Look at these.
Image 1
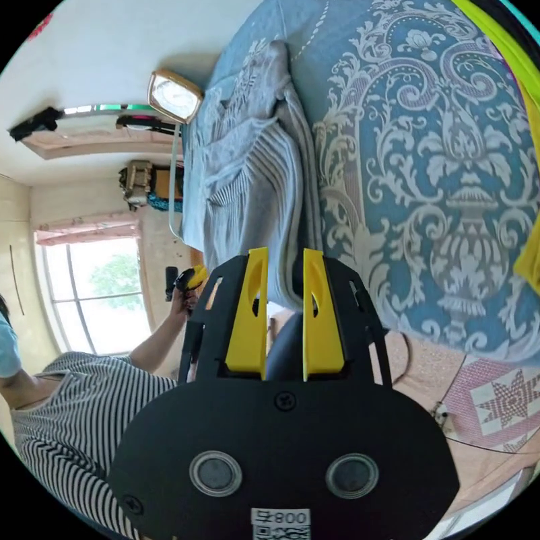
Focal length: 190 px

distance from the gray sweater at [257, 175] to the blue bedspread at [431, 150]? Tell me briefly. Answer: approx 290 millimeters
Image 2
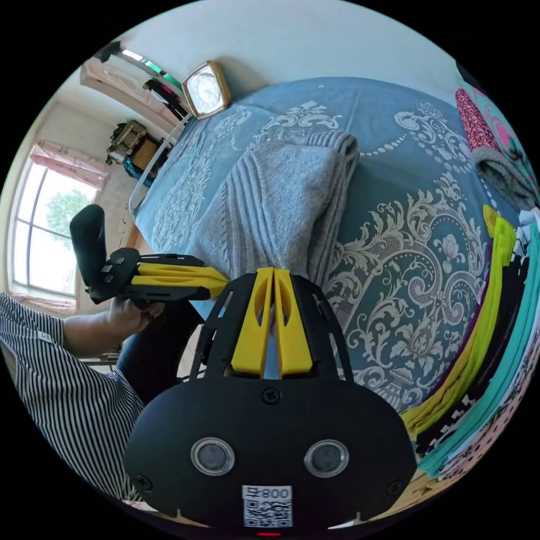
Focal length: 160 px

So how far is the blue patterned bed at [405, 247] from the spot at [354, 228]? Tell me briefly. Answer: They're about 97 millimeters apart.
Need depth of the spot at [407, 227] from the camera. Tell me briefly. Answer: It's roughly 209 millimeters from the lens.
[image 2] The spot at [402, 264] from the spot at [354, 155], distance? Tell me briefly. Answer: ~218 millimeters
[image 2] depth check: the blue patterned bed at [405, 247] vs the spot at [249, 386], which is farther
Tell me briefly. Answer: The blue patterned bed at [405, 247], I'd say.
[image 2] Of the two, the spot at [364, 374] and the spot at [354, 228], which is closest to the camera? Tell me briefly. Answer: The closer one is the spot at [364, 374].
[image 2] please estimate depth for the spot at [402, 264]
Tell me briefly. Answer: I'd estimate 208 millimeters.
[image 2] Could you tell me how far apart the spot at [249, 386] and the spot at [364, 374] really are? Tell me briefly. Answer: Around 252 millimeters, point to point.
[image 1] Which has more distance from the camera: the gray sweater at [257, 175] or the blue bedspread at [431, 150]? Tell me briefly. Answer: I'd go with the gray sweater.
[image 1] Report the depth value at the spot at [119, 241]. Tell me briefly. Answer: The camera is 3073 millimeters from the spot at [119, 241].
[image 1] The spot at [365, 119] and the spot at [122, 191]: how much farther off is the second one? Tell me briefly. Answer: Looks like 2499 millimeters.
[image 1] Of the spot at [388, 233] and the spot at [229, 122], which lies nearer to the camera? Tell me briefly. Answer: That's the spot at [388, 233].
